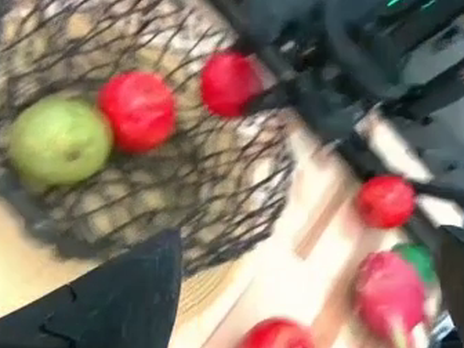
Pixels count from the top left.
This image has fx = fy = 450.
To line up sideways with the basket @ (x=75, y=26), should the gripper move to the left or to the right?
Left
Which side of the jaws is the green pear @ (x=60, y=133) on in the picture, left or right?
Left
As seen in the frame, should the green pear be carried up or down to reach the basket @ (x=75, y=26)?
Up
